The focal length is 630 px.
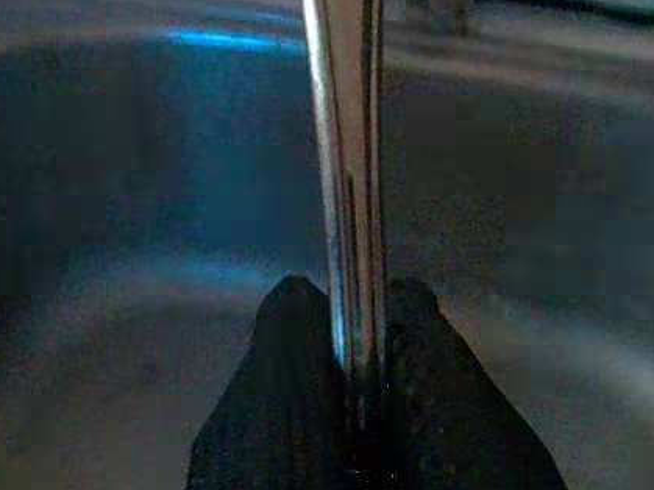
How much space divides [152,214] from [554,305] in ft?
0.79

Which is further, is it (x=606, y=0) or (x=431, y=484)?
(x=606, y=0)

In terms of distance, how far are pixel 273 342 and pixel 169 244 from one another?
0.979ft

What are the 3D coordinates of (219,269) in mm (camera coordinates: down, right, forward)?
(15, -65, 373)

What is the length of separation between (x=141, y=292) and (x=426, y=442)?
325 mm

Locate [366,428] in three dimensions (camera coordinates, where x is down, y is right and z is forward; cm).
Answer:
(2.2, 0.5, 7.5)

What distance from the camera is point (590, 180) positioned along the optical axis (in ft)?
1.08

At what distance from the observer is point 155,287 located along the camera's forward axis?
36.7 cm

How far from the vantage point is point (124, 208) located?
1.123ft

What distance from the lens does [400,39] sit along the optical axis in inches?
12.96

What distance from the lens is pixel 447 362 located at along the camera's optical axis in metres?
0.07

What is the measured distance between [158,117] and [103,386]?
148 millimetres

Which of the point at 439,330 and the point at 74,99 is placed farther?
the point at 74,99

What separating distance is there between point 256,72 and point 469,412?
0.27 metres

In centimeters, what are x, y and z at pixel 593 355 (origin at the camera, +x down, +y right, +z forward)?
(6.6, 15.9, 37.6)

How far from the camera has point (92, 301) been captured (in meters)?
0.35

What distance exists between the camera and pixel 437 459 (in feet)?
0.20

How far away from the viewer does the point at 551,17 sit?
369 mm

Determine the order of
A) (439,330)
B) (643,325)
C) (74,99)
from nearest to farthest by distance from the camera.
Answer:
(439,330), (74,99), (643,325)

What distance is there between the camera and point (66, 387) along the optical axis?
33.1 cm

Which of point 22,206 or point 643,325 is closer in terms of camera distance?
point 22,206

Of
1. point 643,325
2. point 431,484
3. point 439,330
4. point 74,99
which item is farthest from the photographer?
point 643,325

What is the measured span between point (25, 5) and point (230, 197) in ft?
0.46
